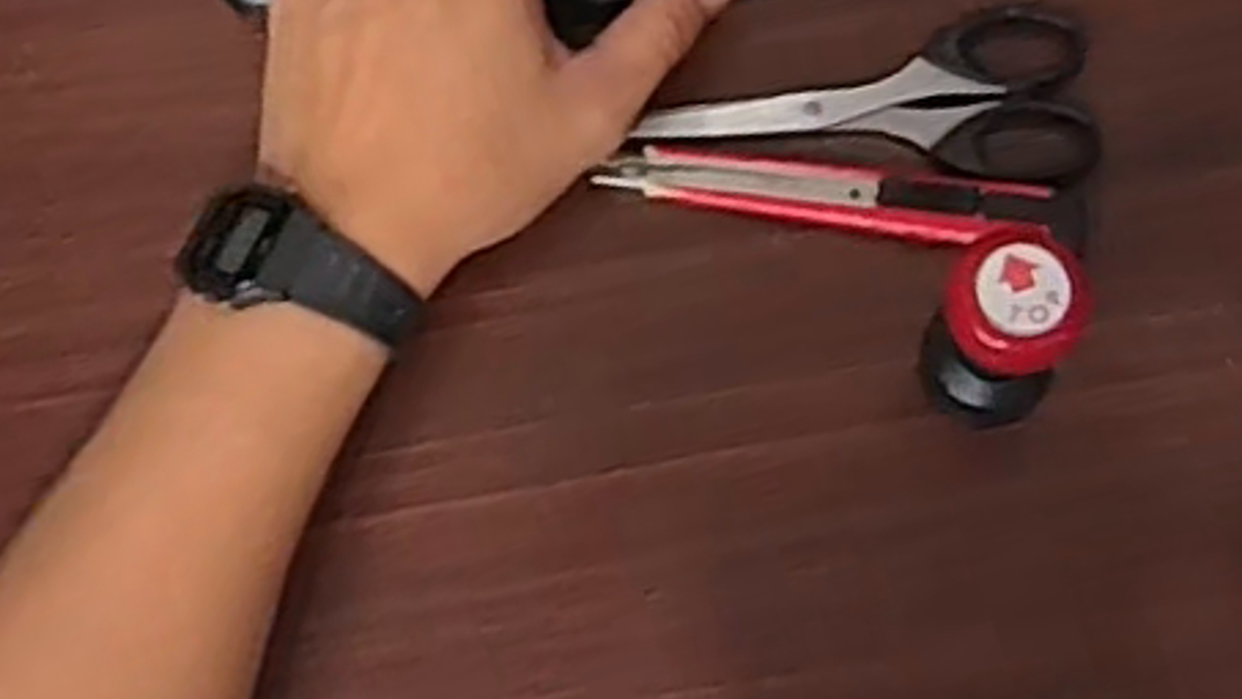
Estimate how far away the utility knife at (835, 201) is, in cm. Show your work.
Edges: (594, 169), (1082, 224)
Physical size across the view ≈ 14.6 cm
Size in the image = sqrt((1082 - 594)^2 + (224 - 169)^2) = 491 px
Focal length ≈ 1550 px
Depth = focal length * physical size / size in the image = 1550 * 14.6 / 491 = 46.1 cm
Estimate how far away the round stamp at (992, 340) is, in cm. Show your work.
Edges: (1044, 236), (966, 418)
Physical size across the view ≈ 5.2 cm
Size in the image = sqrt((1044 - 966)^2 + (418 - 236)^2) = 198 px
Depth = focal length * physical size / size in the image = 1550 * 5.2 / 198 = 40.7 cm
